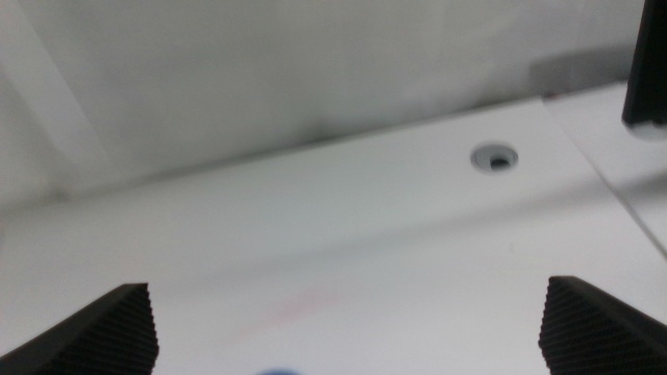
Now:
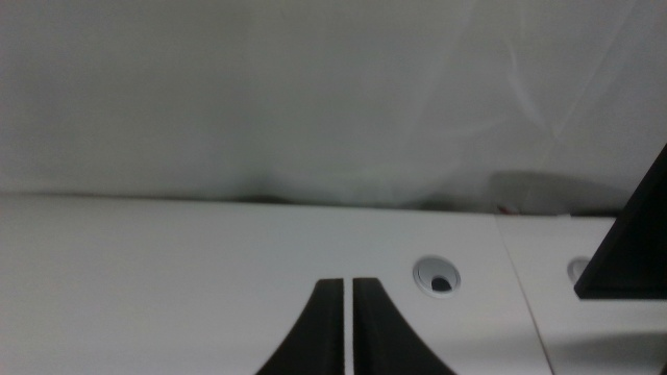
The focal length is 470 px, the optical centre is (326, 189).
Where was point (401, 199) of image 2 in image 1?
[448, 110]
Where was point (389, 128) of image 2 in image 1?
[416, 40]
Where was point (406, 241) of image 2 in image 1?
[459, 139]
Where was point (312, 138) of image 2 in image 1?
[349, 68]
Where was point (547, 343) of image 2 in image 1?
[617, 187]
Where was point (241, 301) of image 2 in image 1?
[322, 215]
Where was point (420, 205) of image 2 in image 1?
[468, 113]
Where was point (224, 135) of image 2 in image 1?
[274, 85]
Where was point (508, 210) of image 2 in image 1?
[555, 93]
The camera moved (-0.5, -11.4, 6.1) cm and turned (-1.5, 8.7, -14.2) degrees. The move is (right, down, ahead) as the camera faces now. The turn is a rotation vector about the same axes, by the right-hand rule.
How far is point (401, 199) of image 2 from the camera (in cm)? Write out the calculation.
In image 1: (448, 110)
Lens distortion: small
With the camera's turn undone = (448, 110) rotated by (1.5, -8.7, 14.2) degrees = (392, 123)
Shift in y = 123 - 199 = -76 px
Pixels from centre = 123 - 189 = -66 px
Depth = (focal length × move down - pixels from centre × move ahead) / shift = (470 × (-11.4) - (-66) × 6.1) / (-76) = (-5358 - (-402.6)) / (-76) = -4955.4 / (-76) = 65.2 cm
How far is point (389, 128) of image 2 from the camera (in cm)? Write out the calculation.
In image 1: (416, 40)
Lens distortion: small
With the camera's turn undone = (416, 40) rotated by (1.5, -8.7, 14.2) degrees = (379, 48)
Shift in y = 48 - 128 = -80 px
Pixels from centre = 48 - 189 = -141 px
Depth = (focal length × move down - pixels from centre × move ahead) / shift = (470 × (-11.4) - (-141) × 6.1) / (-80) = (-5358 - (-860.1)) / (-80) = -4497.9 / (-80) = 56.2 cm
